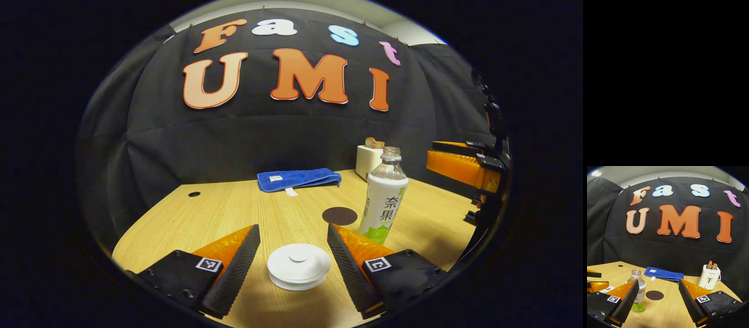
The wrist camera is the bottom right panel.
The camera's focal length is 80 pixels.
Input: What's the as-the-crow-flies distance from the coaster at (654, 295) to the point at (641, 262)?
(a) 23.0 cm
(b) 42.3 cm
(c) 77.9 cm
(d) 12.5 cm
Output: b
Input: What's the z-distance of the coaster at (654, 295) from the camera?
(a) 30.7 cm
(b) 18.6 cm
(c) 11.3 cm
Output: a
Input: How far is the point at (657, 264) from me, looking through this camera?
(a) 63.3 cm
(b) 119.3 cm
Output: a
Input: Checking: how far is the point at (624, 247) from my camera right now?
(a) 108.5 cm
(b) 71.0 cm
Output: b
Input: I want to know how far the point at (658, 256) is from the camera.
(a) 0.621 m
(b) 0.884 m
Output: a
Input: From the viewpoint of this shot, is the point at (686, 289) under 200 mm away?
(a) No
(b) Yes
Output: b
